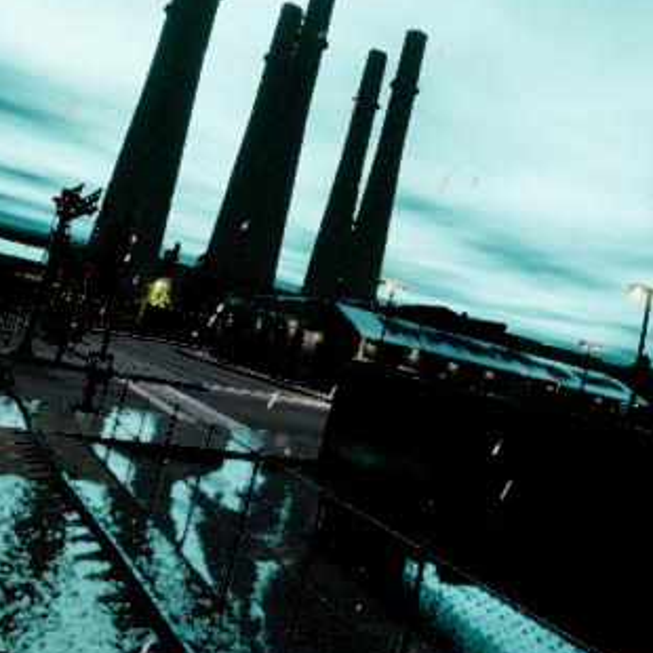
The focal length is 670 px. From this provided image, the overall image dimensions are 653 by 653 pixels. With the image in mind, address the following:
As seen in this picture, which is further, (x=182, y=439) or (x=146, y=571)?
(x=182, y=439)

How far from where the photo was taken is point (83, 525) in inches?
478

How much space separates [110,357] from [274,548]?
12.8 metres

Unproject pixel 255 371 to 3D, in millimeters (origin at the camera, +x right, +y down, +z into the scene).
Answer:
(-6601, 4498, 72875)

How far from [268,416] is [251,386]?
18378 mm

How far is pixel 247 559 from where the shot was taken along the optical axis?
510 inches

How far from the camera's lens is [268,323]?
245 ft

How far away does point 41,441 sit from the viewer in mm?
17463

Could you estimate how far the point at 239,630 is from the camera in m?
9.28

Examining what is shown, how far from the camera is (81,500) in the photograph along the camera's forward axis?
12.9 m

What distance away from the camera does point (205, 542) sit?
12.9 meters

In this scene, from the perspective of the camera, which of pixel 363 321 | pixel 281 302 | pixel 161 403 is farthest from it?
pixel 281 302

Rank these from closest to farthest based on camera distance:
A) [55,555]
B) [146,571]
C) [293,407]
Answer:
[55,555] → [146,571] → [293,407]

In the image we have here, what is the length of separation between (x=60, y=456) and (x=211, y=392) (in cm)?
2590

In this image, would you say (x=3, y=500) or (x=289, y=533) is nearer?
(x=3, y=500)

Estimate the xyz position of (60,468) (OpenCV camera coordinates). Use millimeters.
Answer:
(-5065, 2751, 14847)

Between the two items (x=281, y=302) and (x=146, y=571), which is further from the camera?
(x=281, y=302)

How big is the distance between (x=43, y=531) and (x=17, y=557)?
3.92 ft

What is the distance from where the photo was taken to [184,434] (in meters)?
23.5

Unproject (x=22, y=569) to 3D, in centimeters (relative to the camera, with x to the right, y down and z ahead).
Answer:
(-381, 313, 997)

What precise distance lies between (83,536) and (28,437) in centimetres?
781

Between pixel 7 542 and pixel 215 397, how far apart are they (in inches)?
1180

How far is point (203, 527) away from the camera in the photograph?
550 inches
